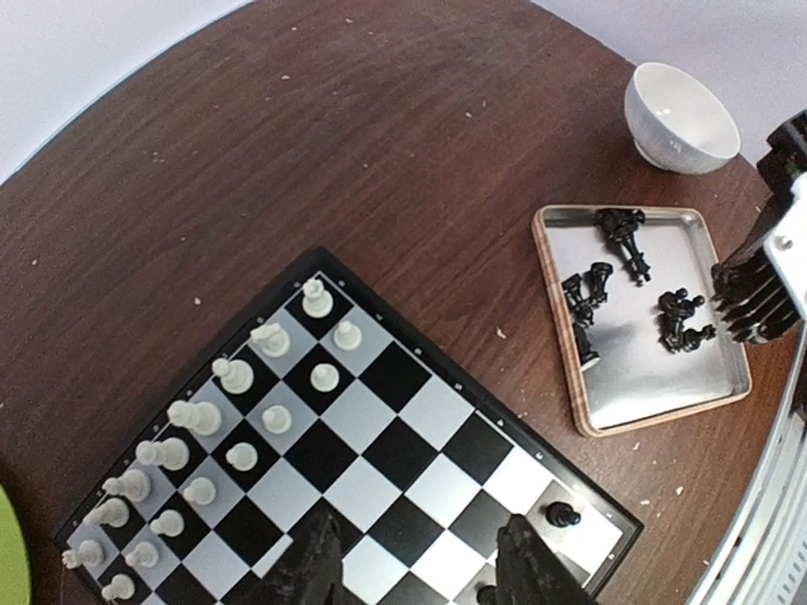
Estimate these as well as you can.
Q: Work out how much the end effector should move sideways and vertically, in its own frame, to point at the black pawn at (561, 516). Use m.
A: The gripper should go 0.083 m right and 0.109 m down.
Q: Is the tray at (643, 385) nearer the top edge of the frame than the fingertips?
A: Yes.
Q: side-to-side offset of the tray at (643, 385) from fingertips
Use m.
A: 0.161 m right.
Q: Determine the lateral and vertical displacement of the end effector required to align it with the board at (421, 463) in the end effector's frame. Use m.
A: To line the gripper up with the board at (421, 463) in its own frame, it should move 0.001 m right and 0.084 m down.
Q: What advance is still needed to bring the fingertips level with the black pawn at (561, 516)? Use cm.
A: Looks like 8.8 cm.
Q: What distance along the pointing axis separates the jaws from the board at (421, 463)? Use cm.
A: About 11.2 cm.
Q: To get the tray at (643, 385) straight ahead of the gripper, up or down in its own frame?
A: To aim directly at the tray at (643, 385), the end effector must shift, in its own frame, down.
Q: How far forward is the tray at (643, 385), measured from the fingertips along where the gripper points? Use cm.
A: 16.7 cm.
